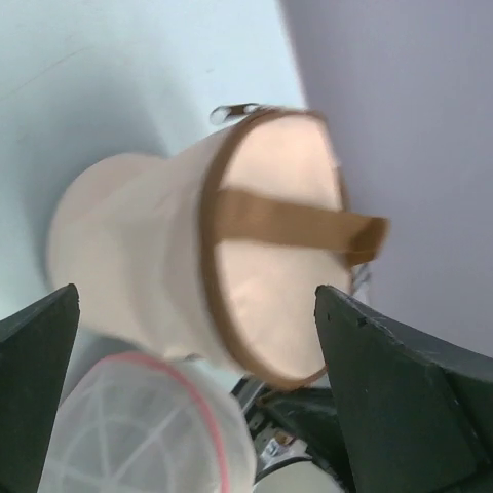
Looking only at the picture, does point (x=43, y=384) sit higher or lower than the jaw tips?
In the picture, point (x=43, y=384) appears lower than the jaw tips.
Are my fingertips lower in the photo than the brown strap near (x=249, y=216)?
Yes.
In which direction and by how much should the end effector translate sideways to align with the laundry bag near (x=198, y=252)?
My estimate is 0.1 cm to the right.
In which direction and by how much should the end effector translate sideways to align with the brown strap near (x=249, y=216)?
My estimate is 2.7 cm to the right.
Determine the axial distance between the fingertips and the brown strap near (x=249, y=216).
6.0 cm.
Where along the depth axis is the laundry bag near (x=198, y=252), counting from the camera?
I'd say 19.5 cm.
